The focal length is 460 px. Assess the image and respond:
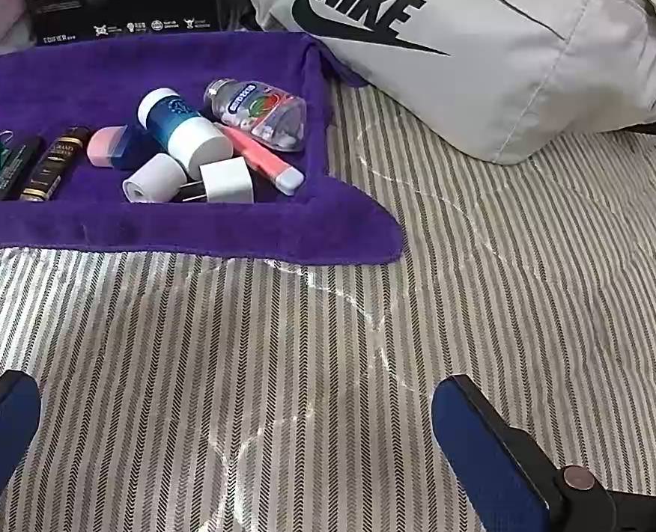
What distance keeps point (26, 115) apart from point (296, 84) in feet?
0.795

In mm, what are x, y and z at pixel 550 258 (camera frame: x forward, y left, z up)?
(292, -154, 3)

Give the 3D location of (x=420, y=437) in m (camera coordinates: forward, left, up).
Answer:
(0.220, -0.049, -0.086)

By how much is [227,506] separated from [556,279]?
0.241 meters

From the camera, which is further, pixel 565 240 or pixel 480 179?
pixel 480 179

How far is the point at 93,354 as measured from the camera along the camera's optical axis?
0.227 m

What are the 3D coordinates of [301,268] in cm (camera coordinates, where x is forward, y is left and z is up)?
(27.1, 1.6, -0.1)

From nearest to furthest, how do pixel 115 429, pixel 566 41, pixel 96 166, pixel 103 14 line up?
pixel 115 429
pixel 566 41
pixel 96 166
pixel 103 14

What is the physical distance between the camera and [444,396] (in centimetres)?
10.8

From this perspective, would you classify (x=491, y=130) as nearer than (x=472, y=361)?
No

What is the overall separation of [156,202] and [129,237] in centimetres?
2.9

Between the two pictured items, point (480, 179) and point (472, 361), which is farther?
point (480, 179)

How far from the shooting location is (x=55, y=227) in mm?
243

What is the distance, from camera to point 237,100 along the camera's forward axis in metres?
0.298

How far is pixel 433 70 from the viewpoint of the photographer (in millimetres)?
301

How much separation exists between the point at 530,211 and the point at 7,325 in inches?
14.20

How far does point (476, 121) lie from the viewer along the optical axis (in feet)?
1.017

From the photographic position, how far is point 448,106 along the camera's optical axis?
0.315 m

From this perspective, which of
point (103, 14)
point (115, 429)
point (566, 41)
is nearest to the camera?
point (115, 429)

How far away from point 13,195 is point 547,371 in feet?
1.228

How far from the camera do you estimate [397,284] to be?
0.269 metres

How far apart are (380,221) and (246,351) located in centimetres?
10.8

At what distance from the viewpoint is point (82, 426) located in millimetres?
204
